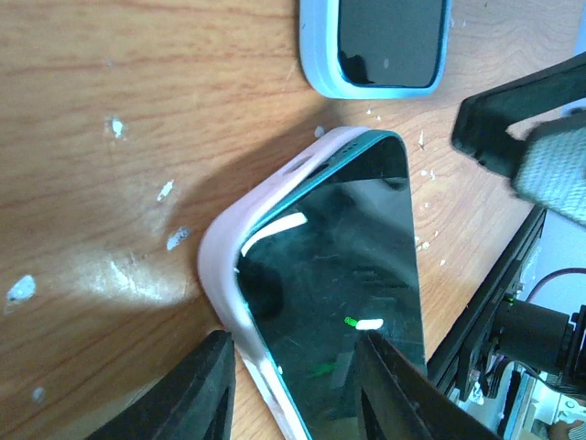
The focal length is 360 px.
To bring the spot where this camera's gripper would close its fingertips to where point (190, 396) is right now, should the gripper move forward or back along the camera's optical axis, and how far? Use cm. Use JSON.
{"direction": "back", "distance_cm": 3.4}

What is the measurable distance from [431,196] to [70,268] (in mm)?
178

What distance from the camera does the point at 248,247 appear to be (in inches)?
3.20

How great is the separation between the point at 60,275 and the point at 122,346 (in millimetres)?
22

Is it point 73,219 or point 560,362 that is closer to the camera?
point 73,219

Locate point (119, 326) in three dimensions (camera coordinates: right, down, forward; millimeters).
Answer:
(-37, 23, 76)

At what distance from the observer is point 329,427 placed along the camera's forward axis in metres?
0.118

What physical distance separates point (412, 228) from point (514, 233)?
1.215 ft

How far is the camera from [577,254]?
591mm

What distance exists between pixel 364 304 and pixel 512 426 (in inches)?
35.27

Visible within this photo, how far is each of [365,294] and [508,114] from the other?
6.6 centimetres

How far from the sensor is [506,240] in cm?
39.8

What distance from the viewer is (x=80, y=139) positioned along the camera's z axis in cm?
6.4

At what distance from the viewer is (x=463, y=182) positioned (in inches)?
9.32

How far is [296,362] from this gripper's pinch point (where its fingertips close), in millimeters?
7

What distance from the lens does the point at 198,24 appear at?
2.98 inches

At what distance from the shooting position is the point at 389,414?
0.063 meters

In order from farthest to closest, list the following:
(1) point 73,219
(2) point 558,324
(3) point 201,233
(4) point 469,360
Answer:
(2) point 558,324
(4) point 469,360
(3) point 201,233
(1) point 73,219

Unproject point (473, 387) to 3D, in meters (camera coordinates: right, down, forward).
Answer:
(0.195, 0.176, 0.376)

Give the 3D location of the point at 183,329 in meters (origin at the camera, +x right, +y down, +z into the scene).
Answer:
(-0.027, 0.027, 0.089)

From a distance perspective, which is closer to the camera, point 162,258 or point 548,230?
point 162,258

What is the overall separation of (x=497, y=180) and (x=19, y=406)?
339 mm

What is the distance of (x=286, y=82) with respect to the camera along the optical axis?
9.8cm

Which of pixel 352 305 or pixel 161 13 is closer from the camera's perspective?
pixel 161 13

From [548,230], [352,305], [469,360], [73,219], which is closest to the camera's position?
[73,219]

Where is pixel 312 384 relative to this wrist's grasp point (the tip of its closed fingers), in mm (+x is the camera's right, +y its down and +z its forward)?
(5, 14, 12)

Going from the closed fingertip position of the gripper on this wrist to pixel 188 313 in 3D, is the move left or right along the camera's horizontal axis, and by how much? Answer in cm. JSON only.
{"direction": "left", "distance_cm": 2.7}
